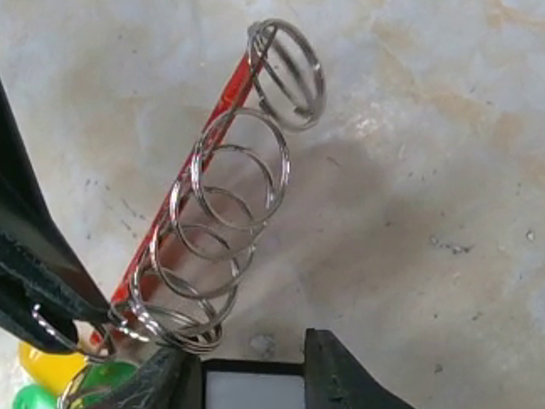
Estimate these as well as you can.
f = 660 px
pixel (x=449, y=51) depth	20cm
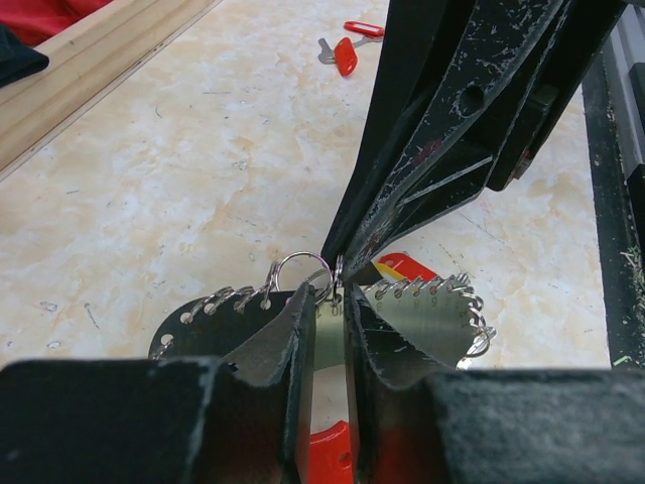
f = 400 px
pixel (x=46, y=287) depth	23cm
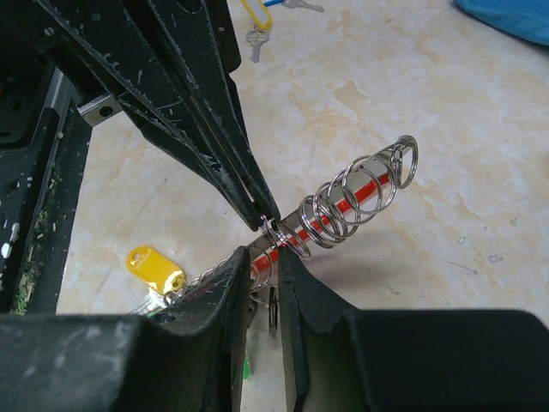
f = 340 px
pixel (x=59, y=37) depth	12cm
